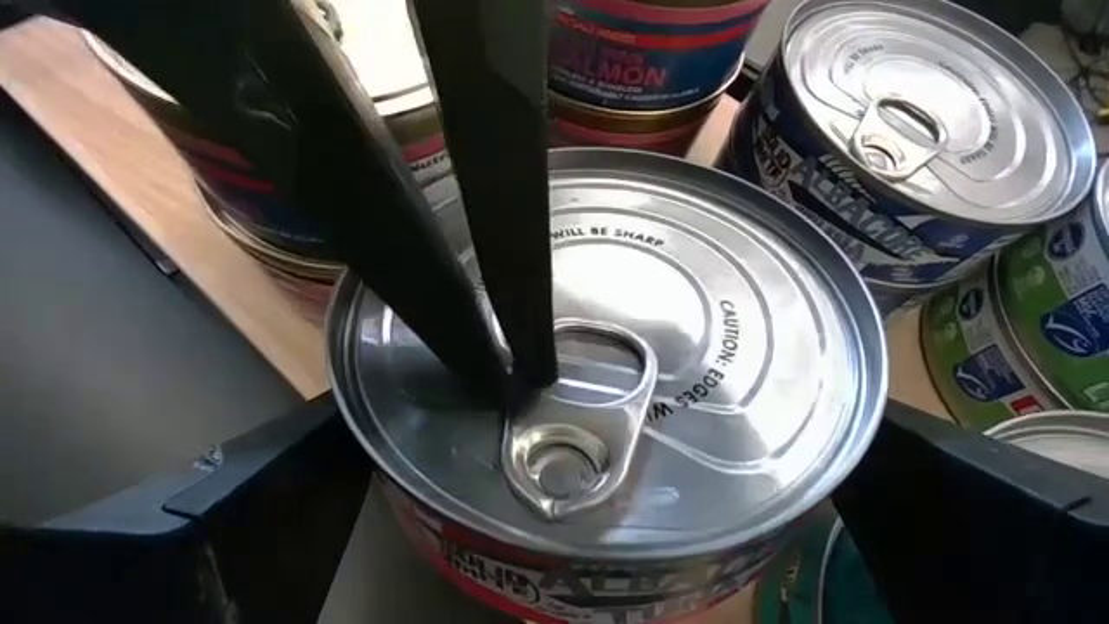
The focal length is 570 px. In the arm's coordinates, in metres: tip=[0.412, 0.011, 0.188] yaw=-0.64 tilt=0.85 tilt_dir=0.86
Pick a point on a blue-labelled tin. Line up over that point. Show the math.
Blue-labelled tin: pixel (901, 156)
Going straight down, the gripper lands at: (609, 409)
Offset right in the picture ~ 0.073 m
Offset up in the picture ~ 0.062 m
Picture right, in the arm's axes = (cos(yaw), sin(yaw)) = (cos(-0.64), sin(-0.64)) = (0.802, -0.597)
Picture up, in the arm's axes = (-sin(yaw), cos(yaw)) = (0.597, 0.802)
Move = offset right * picture right + offset up * picture up = 0.073 * (0.802, -0.597) + 0.062 * (0.597, 0.802) = (0.096, 0.006) m
New position = tip + move = (0.412, 0.011) + (0.096, 0.006) = (0.508, 0.017) m
Length of the move = sqrt(0.096**2 + 0.006**2) = 0.096 m
Lined up before the move (within 0.02 m)? 0.096 >= 0.02, so no
